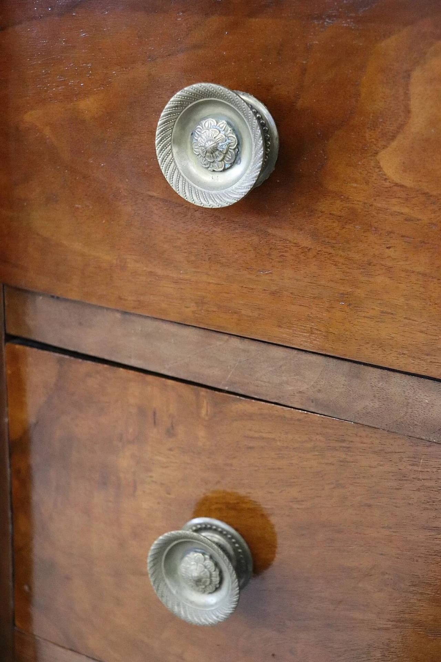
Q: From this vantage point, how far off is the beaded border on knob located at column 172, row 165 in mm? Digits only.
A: 318
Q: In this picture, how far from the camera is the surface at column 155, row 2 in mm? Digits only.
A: 321
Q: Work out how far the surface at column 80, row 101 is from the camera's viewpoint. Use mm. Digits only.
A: 342
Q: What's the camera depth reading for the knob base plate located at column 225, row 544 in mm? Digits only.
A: 354
